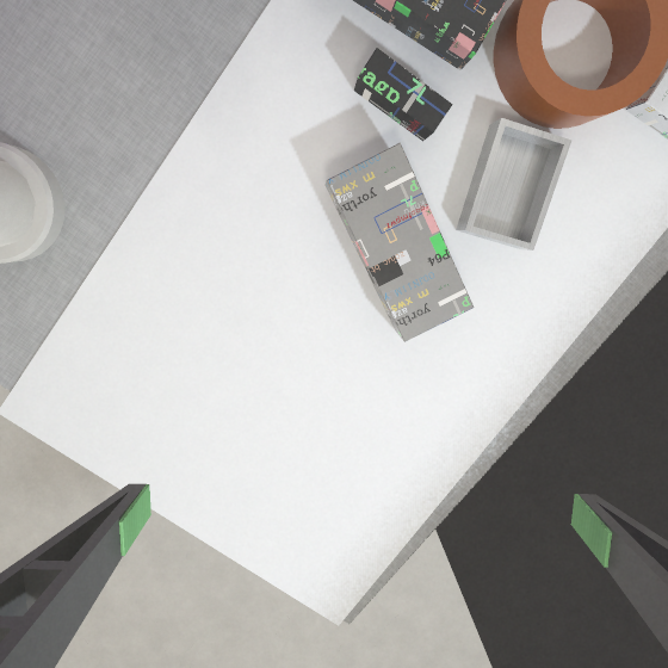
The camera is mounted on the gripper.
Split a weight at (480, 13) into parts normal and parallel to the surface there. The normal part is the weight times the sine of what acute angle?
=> About 90°.
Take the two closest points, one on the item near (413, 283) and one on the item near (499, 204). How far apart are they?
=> About 21mm.
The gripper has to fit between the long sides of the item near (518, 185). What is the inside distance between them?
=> About 47mm.
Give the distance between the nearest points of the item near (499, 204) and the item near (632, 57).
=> About 11mm.
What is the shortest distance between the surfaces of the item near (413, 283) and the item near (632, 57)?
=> About 96mm.
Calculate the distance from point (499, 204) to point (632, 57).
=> About 133mm.
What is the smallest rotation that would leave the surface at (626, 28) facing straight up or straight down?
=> About 90°.
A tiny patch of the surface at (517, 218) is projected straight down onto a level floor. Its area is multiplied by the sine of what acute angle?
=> About 90°.
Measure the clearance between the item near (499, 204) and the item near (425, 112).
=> About 40mm.
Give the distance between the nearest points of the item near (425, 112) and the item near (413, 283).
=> About 20mm.
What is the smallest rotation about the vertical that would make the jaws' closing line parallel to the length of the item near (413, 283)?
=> About 62°.
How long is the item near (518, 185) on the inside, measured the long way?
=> About 75mm.
